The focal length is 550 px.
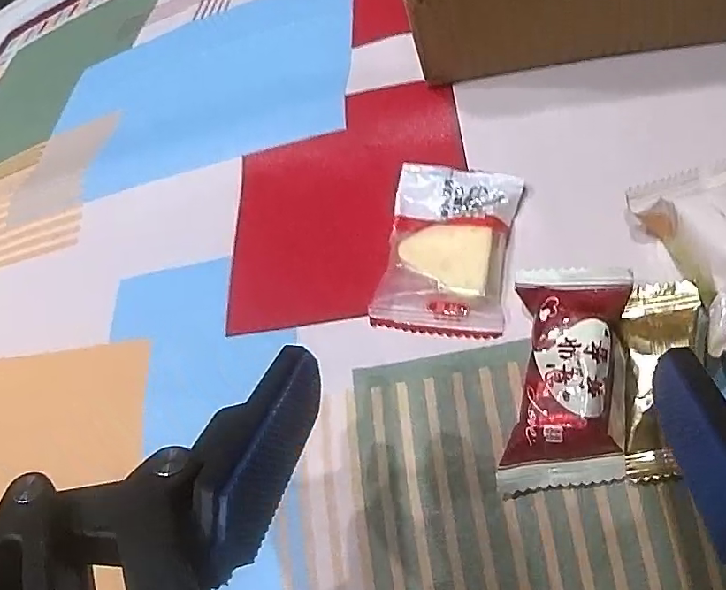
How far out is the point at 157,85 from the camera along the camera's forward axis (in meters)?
0.299

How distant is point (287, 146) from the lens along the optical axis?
0.760ft

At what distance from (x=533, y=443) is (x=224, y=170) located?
17.7 cm

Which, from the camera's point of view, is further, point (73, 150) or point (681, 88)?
point (73, 150)

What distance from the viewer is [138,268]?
0.228 meters

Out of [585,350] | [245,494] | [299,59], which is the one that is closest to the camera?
[245,494]

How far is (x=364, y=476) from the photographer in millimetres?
158

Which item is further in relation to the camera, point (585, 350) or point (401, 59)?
point (401, 59)

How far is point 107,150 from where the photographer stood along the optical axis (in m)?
0.282

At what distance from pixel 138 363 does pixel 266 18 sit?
217 millimetres

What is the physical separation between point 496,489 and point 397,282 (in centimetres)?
7.2

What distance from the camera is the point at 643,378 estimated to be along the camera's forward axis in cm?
13.5

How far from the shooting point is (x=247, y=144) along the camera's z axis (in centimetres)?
24.1

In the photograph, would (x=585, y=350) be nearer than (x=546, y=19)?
Yes

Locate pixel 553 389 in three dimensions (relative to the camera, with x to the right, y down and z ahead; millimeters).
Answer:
(48, 26, 134)

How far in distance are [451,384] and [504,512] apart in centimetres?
4.2

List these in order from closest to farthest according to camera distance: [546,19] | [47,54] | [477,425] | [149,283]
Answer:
1. [477,425]
2. [546,19]
3. [149,283]
4. [47,54]

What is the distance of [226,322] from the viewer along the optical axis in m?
0.199

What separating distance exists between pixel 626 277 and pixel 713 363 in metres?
0.039

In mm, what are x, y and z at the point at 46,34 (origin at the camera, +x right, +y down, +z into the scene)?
(-344, -241, 446)

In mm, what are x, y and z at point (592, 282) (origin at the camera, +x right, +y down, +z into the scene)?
(65, -2, 144)

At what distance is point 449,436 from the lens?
0.155 m

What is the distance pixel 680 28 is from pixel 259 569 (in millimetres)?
257
